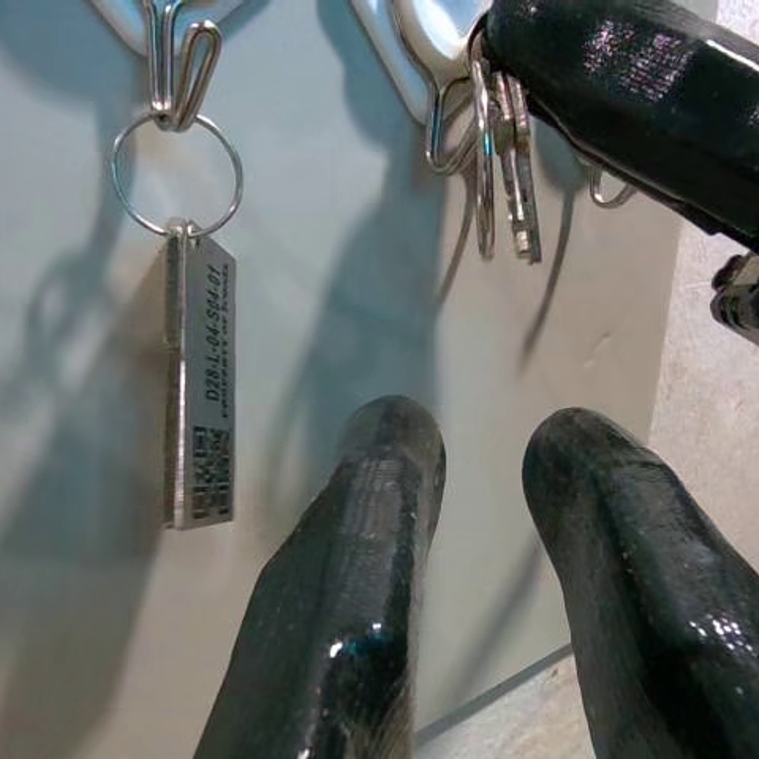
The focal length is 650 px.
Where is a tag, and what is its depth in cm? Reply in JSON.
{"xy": [198, 264], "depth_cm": 10.8}
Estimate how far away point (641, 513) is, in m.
0.068
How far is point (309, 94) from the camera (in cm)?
12.6
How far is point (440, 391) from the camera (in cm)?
16.8
